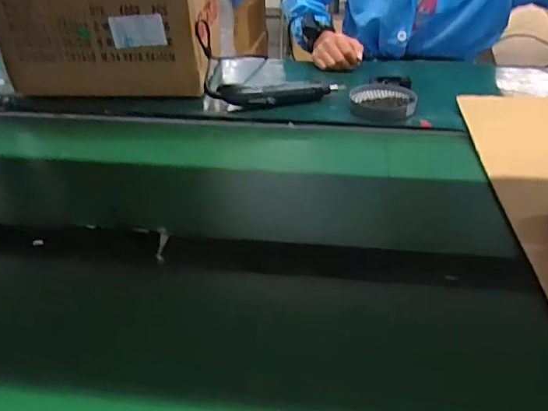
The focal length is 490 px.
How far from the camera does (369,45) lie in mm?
1144

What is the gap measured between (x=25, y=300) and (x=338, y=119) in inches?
22.08

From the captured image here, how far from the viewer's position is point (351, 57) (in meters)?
0.995

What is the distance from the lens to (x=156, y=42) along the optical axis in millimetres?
838

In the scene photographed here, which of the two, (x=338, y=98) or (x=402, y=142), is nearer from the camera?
(x=402, y=142)

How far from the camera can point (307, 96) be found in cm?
86.5

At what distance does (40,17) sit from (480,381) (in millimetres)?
874

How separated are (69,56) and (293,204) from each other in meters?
0.494

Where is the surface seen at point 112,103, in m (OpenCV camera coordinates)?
(-0.292, -0.186, 0.895)

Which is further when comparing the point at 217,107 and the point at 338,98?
the point at 217,107

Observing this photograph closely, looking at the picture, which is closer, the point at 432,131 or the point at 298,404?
the point at 298,404

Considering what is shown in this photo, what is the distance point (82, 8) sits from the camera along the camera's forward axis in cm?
81.8

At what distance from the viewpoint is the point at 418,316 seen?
653 mm

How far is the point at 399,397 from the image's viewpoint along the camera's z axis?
0.636m

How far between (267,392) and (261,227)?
22.1 centimetres

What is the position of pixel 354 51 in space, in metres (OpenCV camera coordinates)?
(0.166, -0.315, 0.994)

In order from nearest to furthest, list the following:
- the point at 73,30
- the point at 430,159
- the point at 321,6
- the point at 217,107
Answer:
1. the point at 430,159
2. the point at 73,30
3. the point at 217,107
4. the point at 321,6

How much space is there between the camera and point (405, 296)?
663 mm

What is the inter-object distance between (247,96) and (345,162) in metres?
0.208

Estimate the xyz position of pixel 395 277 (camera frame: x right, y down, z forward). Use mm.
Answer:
(169, 100, 670)

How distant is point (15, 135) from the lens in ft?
2.711

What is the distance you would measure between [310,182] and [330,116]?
0.761 feet

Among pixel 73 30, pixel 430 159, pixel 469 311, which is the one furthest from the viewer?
pixel 73 30
